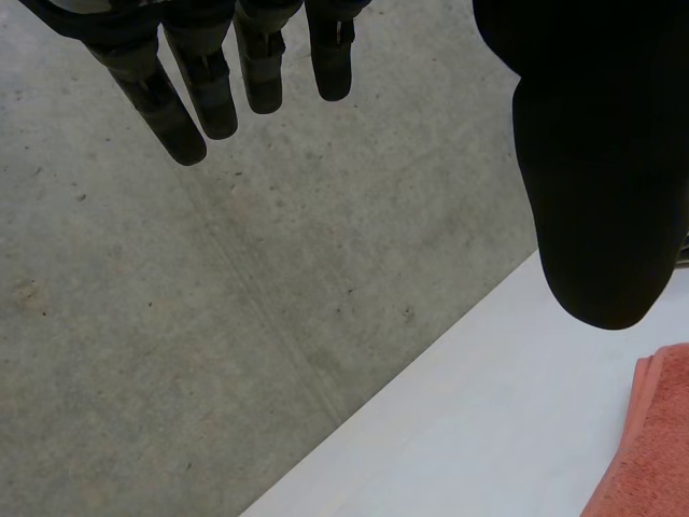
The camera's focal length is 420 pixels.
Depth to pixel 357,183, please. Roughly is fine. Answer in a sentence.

The estimated depth of pixel 357,183 from the camera is 755 millimeters.

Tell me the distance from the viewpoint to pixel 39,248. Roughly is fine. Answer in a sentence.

From where the picture was taken, pixel 39,248 is about 540 millimeters away.

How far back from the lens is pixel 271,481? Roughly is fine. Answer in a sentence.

Pixel 271,481 is at a depth of 619 millimeters.

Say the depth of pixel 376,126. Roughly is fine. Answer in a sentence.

The distance from the camera to pixel 376,126 comes out to 787 millimeters.

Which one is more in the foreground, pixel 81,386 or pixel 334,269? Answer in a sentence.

Of pixel 81,386 and pixel 334,269, the camera is closer to pixel 81,386.

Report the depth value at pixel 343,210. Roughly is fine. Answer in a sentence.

Relative to the camera, pixel 343,210 sits at a depth of 736 millimeters.

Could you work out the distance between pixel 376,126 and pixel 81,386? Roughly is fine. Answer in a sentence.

The real-world distance between pixel 376,126 and pixel 81,386 is approximately 624 millimeters.

